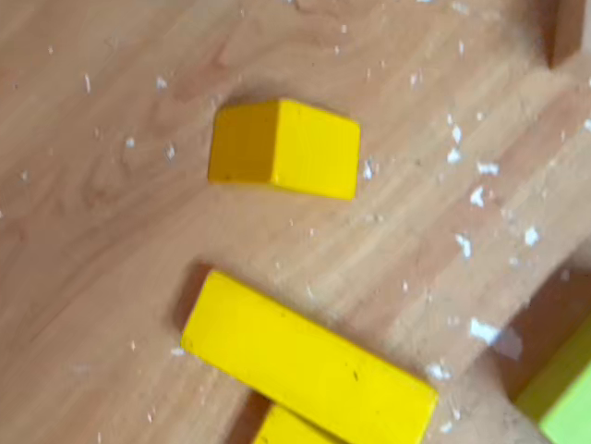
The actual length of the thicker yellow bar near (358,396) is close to 9.0 centimeters.
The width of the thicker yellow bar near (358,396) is 2.9 centimeters.
